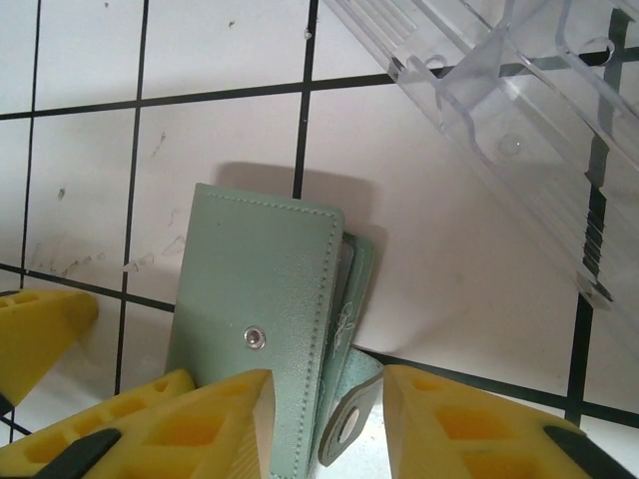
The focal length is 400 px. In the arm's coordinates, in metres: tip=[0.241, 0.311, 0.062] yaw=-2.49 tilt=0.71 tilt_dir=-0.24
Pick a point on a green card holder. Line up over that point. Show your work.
Green card holder: pixel (256, 308)
Going straight down, the gripper lands at: (396, 349)
Gap right in the image ≈ -0.045 m
Gap up in the image ≈ 0.015 m
Image right, in the arm's axes = (cos(yaw), sin(yaw)) = (cos(-2.49), sin(-2.49)) = (-0.795, -0.606)
Image up, in the arm's axes = (-sin(yaw), cos(yaw)) = (0.606, -0.795)
Move = gap right · image right + gap up · image up = -0.045 · (-0.795, -0.606) + 0.015 · (0.606, -0.795) = (0.045, 0.015) m
Target = tip + move = (0.241, 0.311) + (0.045, 0.015) = (0.286, 0.326) m
Length of the move = √(0.045² + 0.015²) = 0.047 m
Already lined up (within 0.02 m)? 0.047 ≥ 0.02, so no
